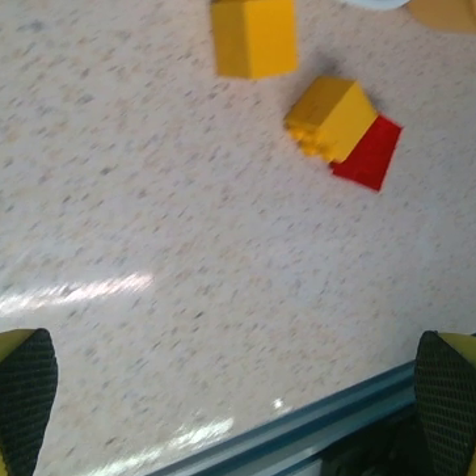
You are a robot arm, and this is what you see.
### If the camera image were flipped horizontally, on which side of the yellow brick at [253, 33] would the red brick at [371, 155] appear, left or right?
left

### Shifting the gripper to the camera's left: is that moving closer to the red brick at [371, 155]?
no

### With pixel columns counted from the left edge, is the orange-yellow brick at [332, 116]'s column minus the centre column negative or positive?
positive

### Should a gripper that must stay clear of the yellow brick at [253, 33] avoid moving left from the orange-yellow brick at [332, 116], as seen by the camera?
yes

